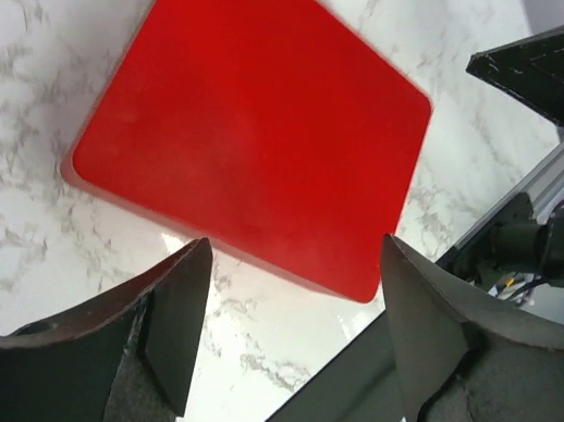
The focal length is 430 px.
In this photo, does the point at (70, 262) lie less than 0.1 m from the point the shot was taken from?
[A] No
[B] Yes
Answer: A
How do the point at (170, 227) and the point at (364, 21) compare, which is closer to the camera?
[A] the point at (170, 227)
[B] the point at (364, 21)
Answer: A
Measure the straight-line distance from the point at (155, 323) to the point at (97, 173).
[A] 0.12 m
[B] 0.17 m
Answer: B
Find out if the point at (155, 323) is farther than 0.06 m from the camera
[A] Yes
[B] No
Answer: A
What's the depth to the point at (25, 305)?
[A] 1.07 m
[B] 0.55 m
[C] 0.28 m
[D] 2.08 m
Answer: C
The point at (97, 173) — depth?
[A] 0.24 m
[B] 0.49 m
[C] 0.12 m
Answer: A
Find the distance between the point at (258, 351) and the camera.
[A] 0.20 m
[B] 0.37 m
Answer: B
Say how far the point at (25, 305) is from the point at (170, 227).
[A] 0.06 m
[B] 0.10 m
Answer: B
